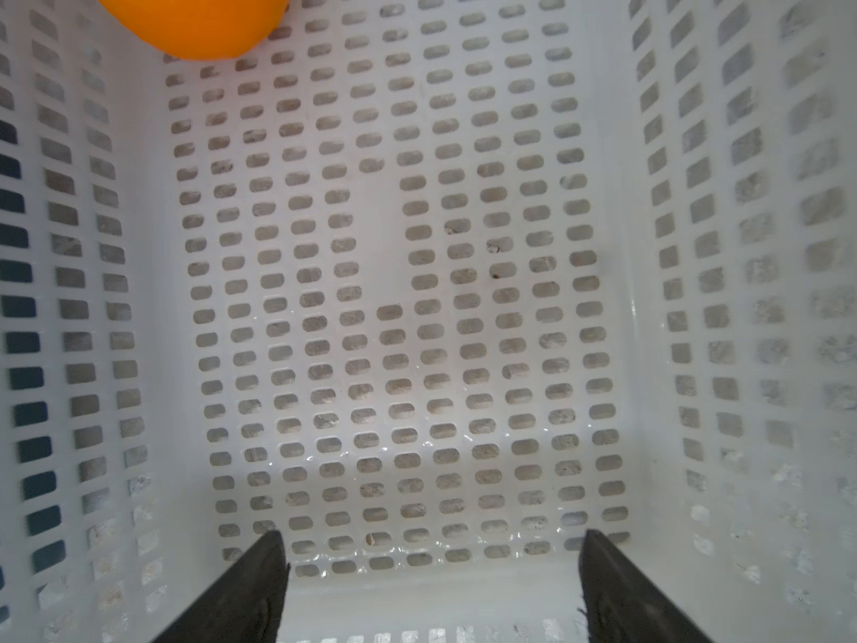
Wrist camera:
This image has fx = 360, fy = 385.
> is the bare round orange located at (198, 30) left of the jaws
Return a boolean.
True
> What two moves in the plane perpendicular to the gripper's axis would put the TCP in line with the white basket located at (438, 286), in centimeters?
It's 0.3 cm right and 4.0 cm up in the gripper's frame.
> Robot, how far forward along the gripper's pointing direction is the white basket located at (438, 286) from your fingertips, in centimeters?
7.9 cm ahead.
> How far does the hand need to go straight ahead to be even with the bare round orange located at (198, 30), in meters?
Still 0.096 m.
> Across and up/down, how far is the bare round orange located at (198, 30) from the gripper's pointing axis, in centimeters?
Go 8.2 cm left and 12.2 cm up.
